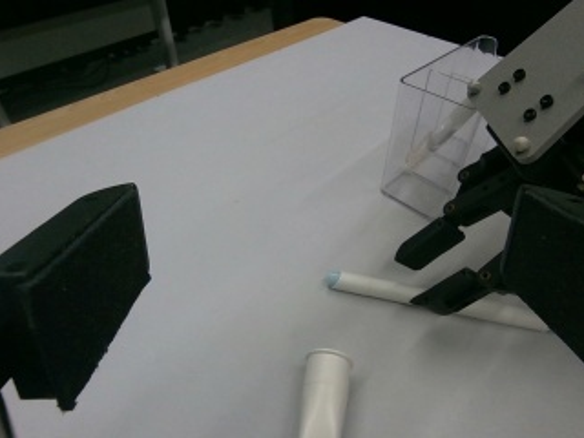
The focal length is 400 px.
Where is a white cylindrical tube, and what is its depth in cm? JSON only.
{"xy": [329, 364], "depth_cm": 21.2}
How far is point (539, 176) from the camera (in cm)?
19.5
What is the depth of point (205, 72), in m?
0.56
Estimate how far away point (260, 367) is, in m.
0.23
